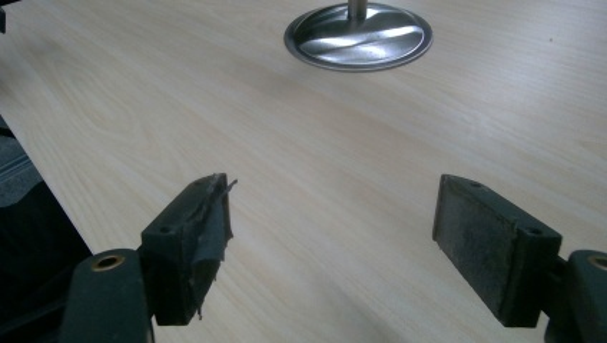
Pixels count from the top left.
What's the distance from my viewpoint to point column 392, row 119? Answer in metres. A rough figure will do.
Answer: 0.23 metres
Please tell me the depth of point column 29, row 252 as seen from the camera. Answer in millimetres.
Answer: 292 millimetres
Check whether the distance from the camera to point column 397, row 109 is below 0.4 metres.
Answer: yes
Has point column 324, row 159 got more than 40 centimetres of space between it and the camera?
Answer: no
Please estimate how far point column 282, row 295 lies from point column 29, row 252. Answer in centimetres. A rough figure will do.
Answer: 28 centimetres
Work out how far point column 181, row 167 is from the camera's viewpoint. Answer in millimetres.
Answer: 220 millimetres
